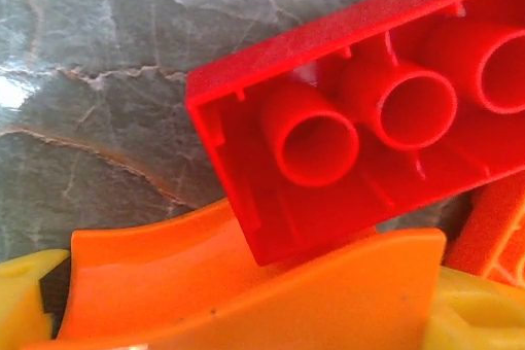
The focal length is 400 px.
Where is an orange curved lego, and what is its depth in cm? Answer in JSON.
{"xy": [173, 292], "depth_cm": 7.7}
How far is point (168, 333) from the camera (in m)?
0.062
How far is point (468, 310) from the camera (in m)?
0.070
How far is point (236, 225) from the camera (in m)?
0.085
